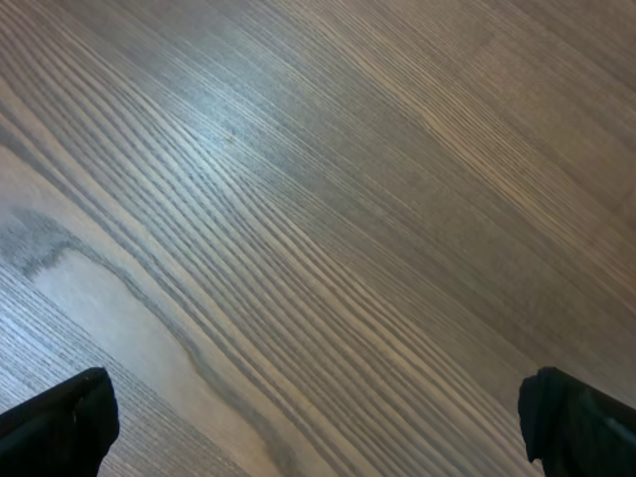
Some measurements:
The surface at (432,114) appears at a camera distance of 330 mm.
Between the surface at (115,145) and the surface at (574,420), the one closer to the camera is the surface at (574,420).
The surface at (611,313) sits 318 mm from the camera.
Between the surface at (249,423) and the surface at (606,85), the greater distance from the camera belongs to the surface at (606,85).
